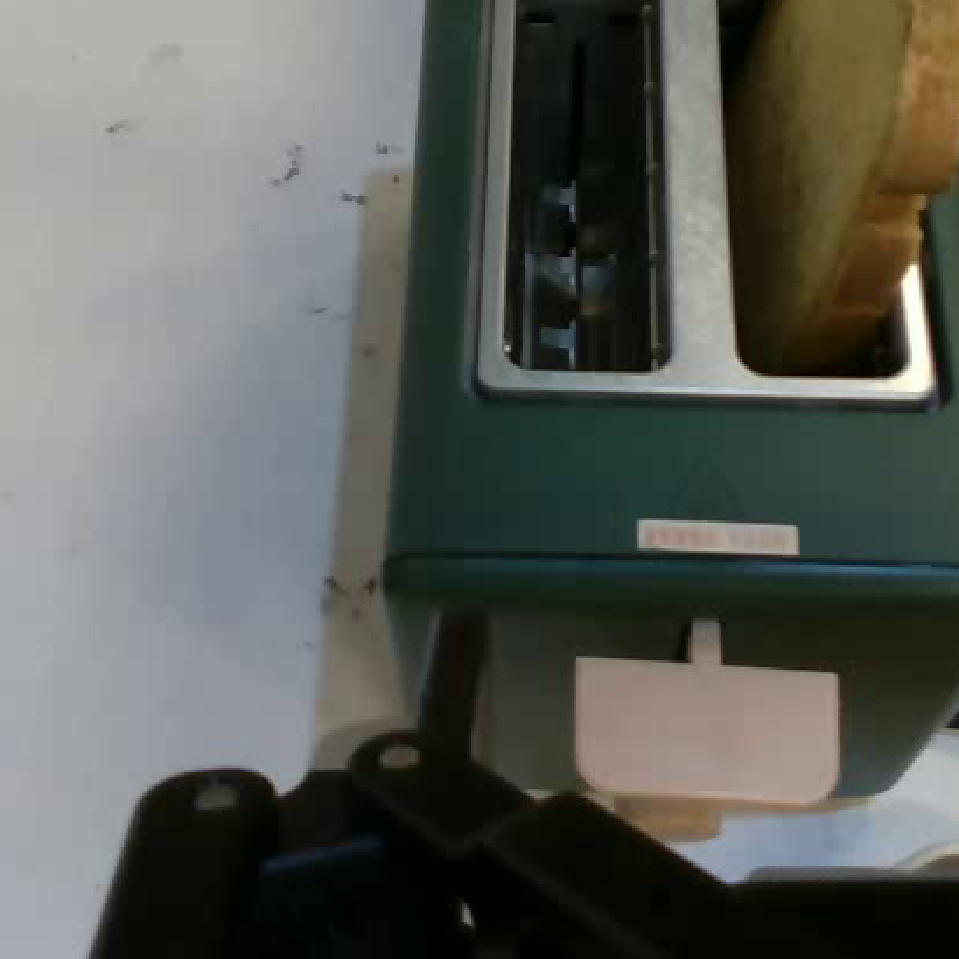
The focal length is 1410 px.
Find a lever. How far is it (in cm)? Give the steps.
Location: (703, 731)
Edges: (575, 715), (838, 715)
Apparent size = 838 - 575 = 263 px
True size ~ 5.0 cm
Distance from the camera = focal length * true size / apparent size = 1410 * 5.0 / 263 = 26.8 cm
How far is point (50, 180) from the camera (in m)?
0.530
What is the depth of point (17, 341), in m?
0.493
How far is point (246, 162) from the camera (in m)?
0.536
